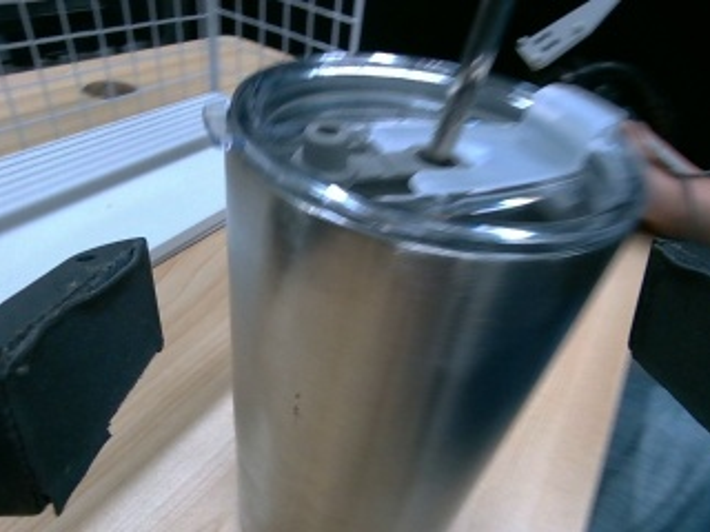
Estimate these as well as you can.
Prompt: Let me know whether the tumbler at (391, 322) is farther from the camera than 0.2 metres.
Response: no

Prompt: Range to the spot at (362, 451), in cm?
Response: 10.5 centimetres

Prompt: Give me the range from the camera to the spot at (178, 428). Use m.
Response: 0.212 metres

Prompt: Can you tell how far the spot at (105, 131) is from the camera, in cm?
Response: 37.7 centimetres

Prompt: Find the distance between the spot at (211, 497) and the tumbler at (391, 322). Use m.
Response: 0.151 metres

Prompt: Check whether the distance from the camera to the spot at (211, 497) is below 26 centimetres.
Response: yes

